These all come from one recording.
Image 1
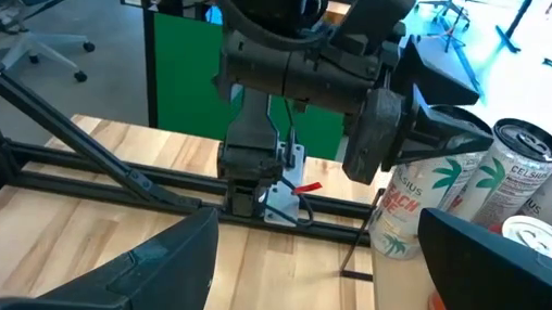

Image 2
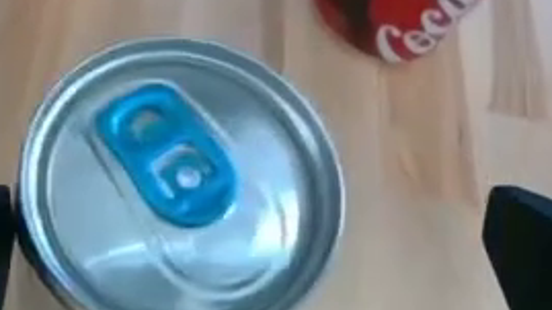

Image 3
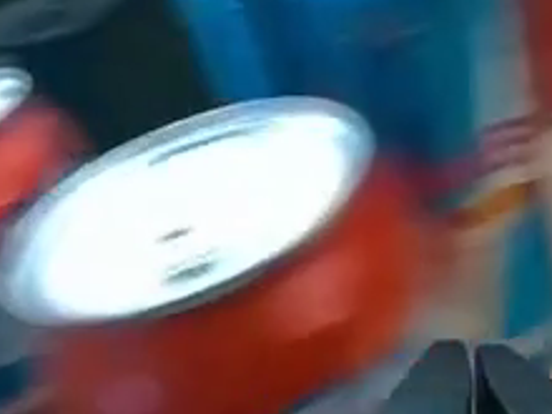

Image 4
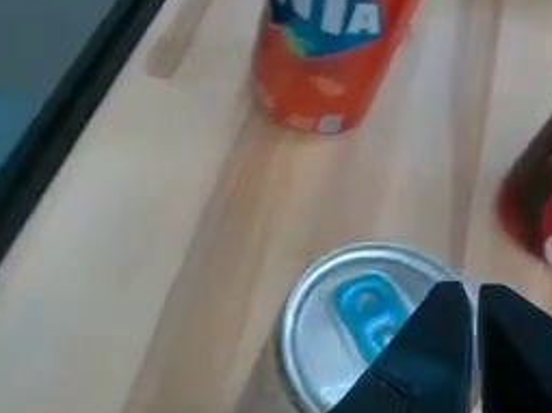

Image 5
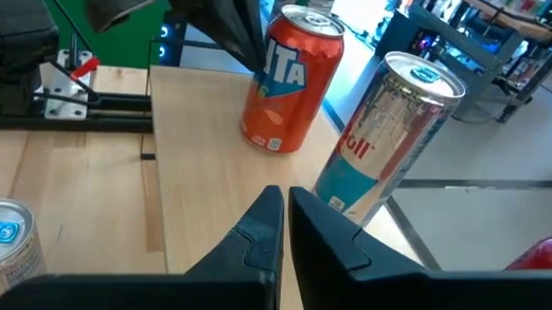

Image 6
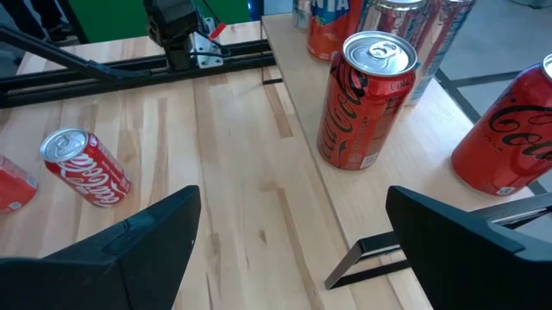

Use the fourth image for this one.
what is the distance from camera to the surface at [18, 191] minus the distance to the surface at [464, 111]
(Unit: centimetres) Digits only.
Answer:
-7.3
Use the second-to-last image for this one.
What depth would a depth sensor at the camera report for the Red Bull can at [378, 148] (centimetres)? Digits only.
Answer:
22.1
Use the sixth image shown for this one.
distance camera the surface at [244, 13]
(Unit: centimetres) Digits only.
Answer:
153.4
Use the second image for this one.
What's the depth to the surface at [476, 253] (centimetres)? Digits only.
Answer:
27.9
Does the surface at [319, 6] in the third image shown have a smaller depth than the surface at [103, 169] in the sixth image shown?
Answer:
yes
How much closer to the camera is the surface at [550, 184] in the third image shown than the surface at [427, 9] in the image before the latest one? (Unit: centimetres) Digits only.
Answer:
314.1
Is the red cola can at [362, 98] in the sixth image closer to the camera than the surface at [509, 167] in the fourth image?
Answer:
yes
